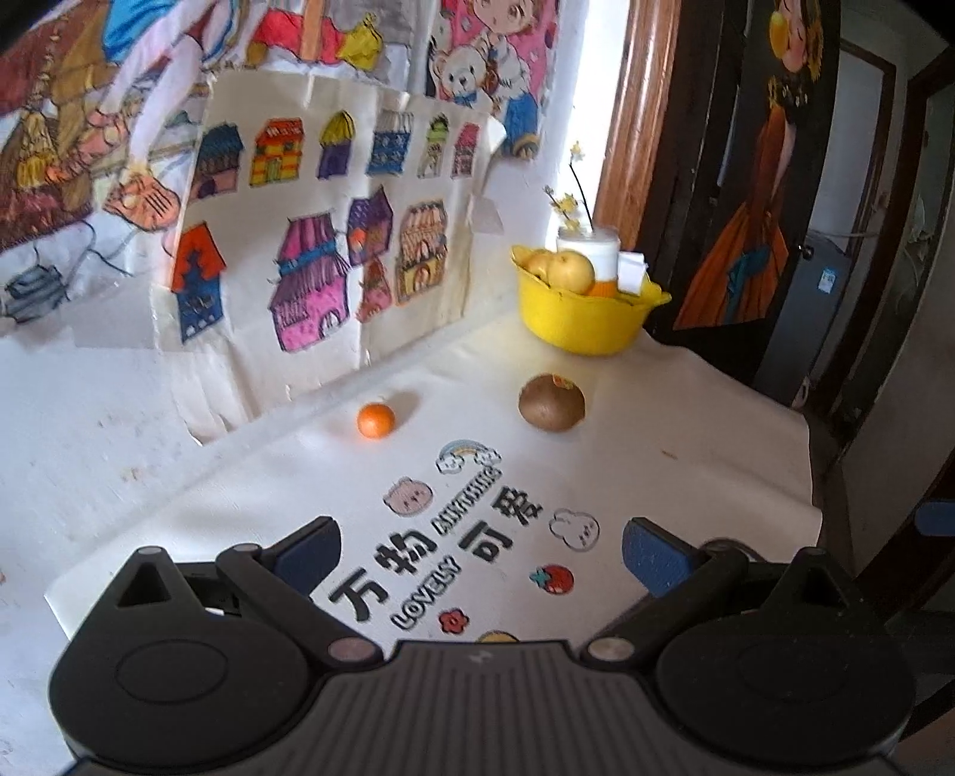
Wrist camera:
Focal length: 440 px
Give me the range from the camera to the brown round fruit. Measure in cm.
40.9 cm.
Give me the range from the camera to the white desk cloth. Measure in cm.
46.9 cm.
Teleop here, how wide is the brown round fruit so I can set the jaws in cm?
6.6 cm.
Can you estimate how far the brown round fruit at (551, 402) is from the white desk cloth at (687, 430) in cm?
18.3 cm.
